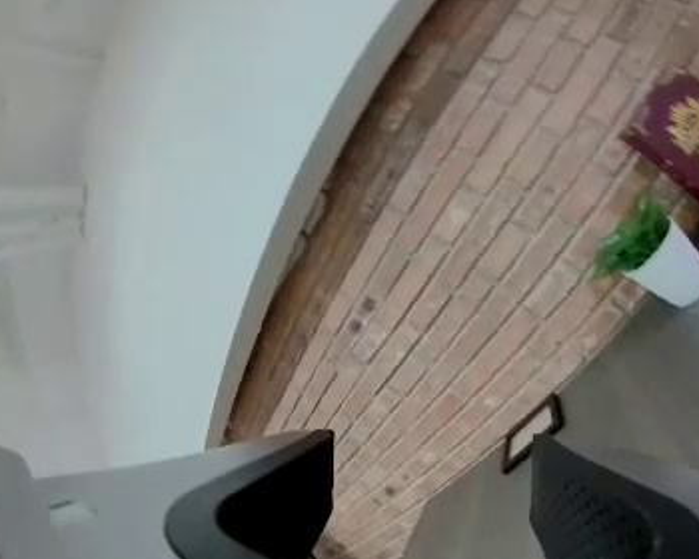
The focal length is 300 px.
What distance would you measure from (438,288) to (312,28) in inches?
22.98

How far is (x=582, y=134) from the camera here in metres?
0.402

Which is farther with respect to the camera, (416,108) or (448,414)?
(448,414)

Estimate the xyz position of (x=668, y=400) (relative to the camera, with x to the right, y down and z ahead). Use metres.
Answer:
(0.343, 0.137, 0.199)

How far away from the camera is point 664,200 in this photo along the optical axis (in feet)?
1.091

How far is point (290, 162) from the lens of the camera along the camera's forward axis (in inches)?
23.17

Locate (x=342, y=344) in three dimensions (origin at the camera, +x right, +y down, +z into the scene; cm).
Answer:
(-2.1, 16.4, 76.8)

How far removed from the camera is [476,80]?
0.494m

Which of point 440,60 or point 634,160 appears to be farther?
point 440,60

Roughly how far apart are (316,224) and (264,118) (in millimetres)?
265

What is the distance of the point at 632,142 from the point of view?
31.5 centimetres

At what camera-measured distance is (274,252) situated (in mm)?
700

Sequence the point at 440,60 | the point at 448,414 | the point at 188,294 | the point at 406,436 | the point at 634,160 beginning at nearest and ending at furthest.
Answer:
the point at 634,160 < the point at 440,60 < the point at 448,414 < the point at 406,436 < the point at 188,294

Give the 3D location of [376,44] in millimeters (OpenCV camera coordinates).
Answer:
(25, -427, 481)

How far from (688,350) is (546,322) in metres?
0.279

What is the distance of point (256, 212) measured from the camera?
25.94 inches

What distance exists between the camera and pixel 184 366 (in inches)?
38.77

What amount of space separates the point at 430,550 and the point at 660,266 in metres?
0.662

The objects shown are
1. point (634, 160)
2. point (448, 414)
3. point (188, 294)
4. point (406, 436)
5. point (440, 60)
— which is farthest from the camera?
point (188, 294)

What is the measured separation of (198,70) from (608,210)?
101.0 cm

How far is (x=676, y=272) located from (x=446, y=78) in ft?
1.776

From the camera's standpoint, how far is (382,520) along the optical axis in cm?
82.5

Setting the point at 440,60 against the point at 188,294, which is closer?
the point at 440,60
